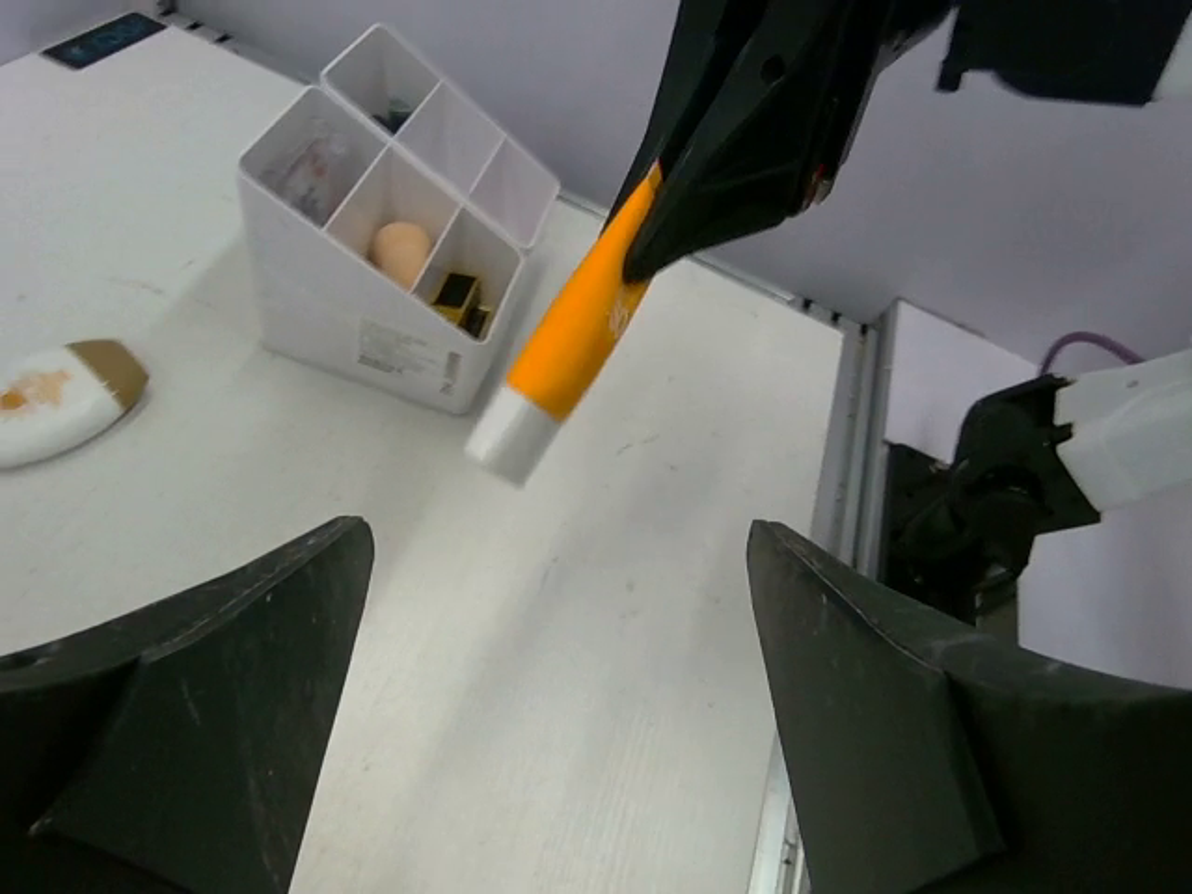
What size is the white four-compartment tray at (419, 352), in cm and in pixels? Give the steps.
True size ≈ 22.1 cm
Opposite edges: (331, 371), (437, 74)
Apparent size = sqrt((437 - 331)^2 + (371 - 74)^2) = 315 px
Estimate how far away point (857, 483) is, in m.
0.551
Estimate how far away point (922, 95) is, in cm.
56.3
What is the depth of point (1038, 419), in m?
0.405
